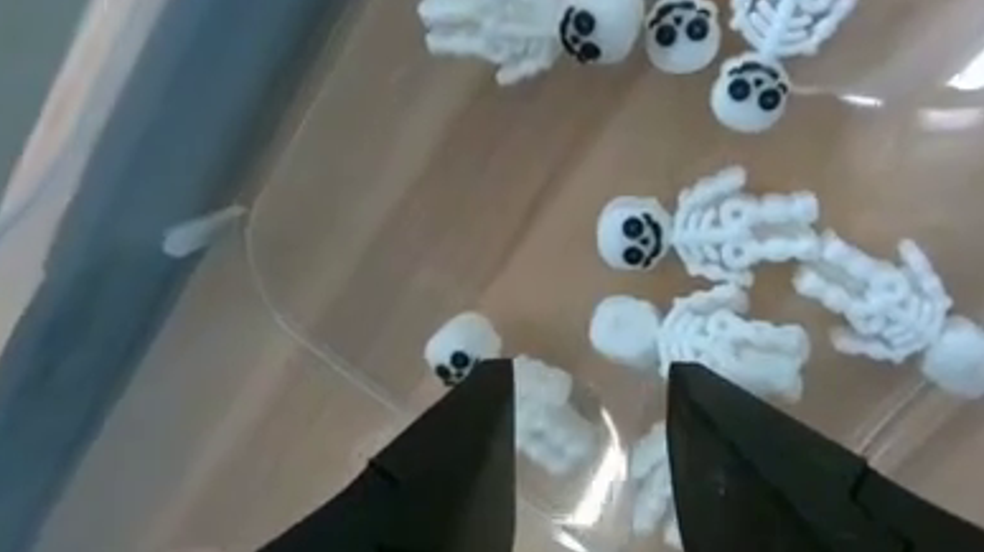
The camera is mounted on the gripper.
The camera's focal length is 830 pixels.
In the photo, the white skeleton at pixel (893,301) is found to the right of the gripper.
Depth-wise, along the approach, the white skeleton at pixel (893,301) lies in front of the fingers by 1 inch.
